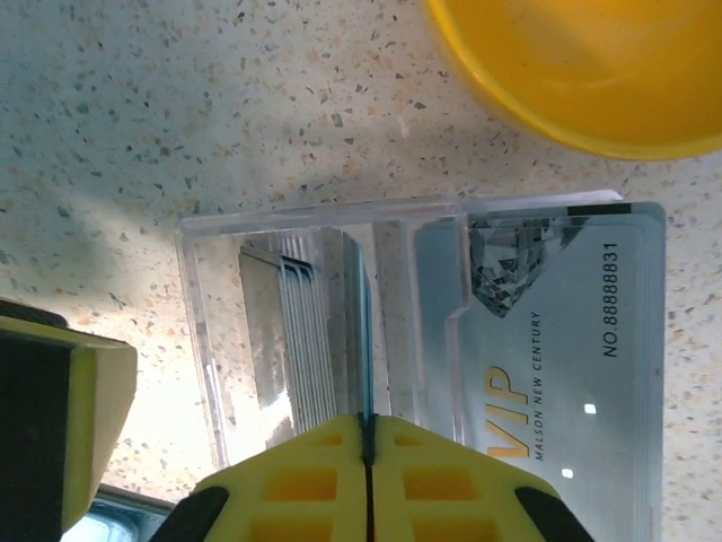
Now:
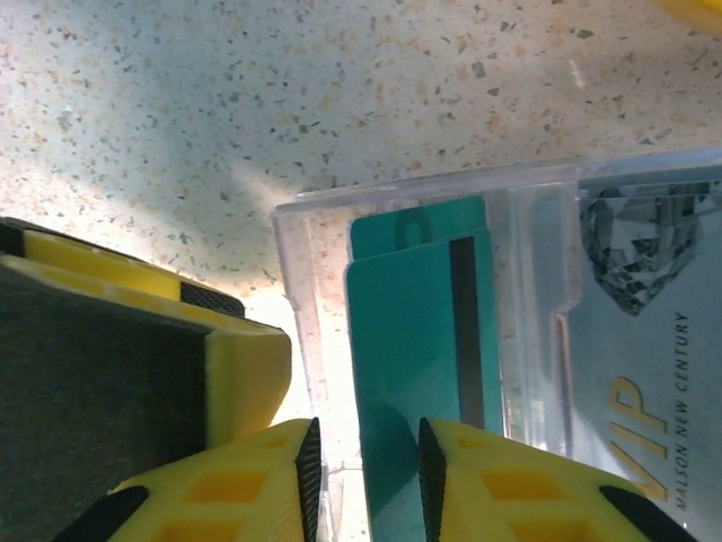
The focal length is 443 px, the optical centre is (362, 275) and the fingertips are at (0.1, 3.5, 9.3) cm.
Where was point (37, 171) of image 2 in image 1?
out of view
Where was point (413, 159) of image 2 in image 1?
[277, 192]
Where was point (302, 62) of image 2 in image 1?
[167, 86]
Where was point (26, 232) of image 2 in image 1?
out of view
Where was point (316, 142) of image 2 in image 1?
[179, 166]
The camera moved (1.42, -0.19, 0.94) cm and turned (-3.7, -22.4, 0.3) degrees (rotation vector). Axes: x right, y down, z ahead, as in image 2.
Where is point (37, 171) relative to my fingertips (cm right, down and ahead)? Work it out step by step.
Match in image 1: out of view, so can't triangulate
Estimated depth ~ 19.4 cm
Right of the camera ~ -14.4 cm
Down from the camera ~ -4.6 cm
From the fingertips = (right, down, depth) - fingertips = (-14.4, -4.6, 19.4) - (0.1, 3.5, 9.3) = (-14.5, -8.1, 10.1) cm
Would closing now pinch that exact spot? no
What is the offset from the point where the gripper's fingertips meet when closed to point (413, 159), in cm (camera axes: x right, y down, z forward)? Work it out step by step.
Match in image 1: (277, 192)
Lens distortion: small
Without the rotation = (277, 192) rotated by (3.7, 22.4, -0.3) degrees = (452, 161)
Disparity in x = 452 - 413 = 39 px
Pixels from centre = 452 - 362 = 90 px
Depth = (focal length * move right - pixels from centre * move ahead) / disparity = (443 * 1.42 - 90 * 0.94) / 39 = (629.06 - 84.6) / 39 = 544.46 / 39 = 14.0 cm
Right of the camera = (x - centre x) * depth / focal length = (413 - 362) * 14.0 / 443 = 1.6 cm
Down from the camera = (y - centre y) * depth / focal length = (159 - 275) * 14.0 / 443 = -3.7 cm
From the fingertips = (right, down, depth) - fingertips = (1.6, -3.7, 14.0) - (0.1, 3.5, 9.3) = (1.5, -7.2, 4.7) cm
Would closing now pinch that exact spot? no
